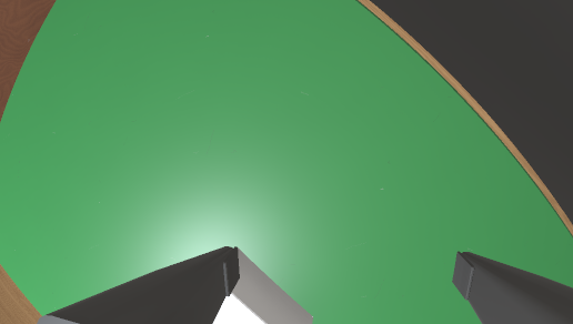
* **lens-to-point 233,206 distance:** 0.264 m
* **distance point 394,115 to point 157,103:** 0.190 m
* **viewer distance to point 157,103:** 0.265 m
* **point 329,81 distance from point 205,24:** 0.110 m
